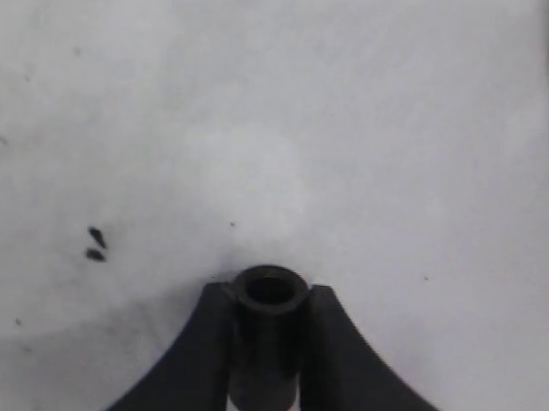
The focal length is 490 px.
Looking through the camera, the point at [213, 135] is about 11.2 cm away.
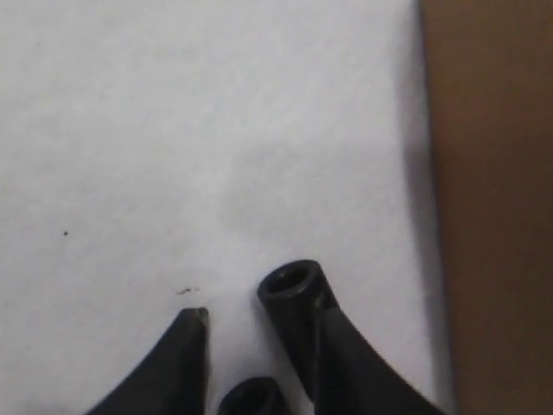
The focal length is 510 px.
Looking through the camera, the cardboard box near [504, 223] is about 12.4 cm away.
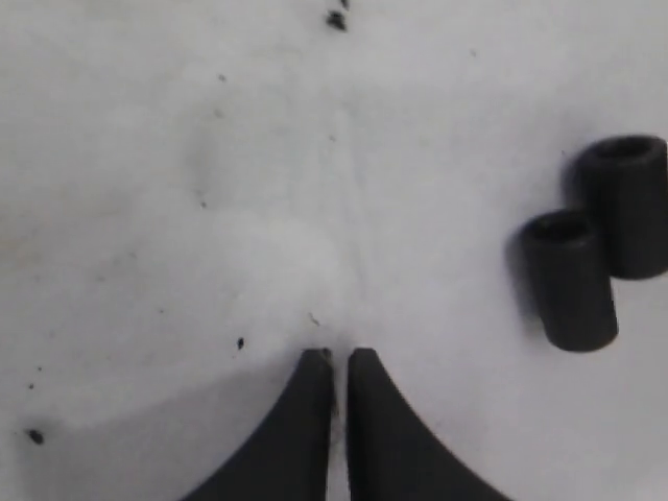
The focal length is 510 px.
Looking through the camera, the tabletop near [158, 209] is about 11.8 cm away.
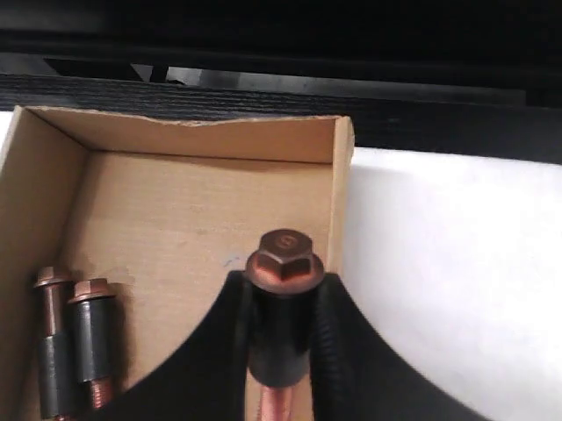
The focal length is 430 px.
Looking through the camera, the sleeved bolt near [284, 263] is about 11.3 cm away.
